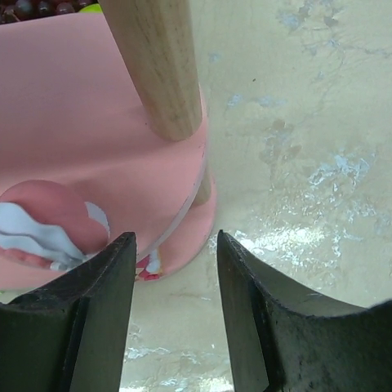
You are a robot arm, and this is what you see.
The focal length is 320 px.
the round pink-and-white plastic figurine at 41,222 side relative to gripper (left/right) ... Left.
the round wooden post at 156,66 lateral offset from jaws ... Left 0.7cm.
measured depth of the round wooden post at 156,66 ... 11.9cm.
